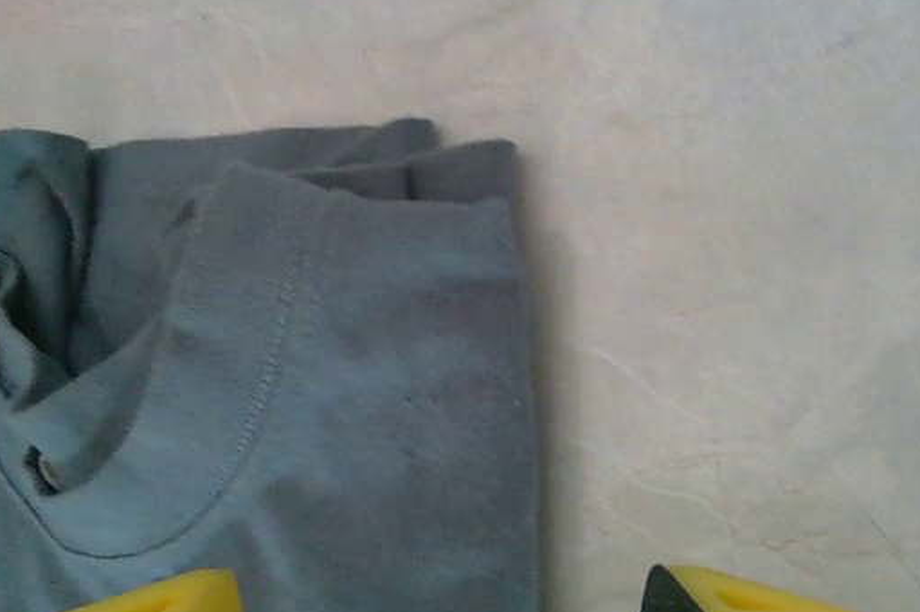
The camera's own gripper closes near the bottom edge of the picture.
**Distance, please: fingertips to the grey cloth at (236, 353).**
The gap is 0.085 meters.

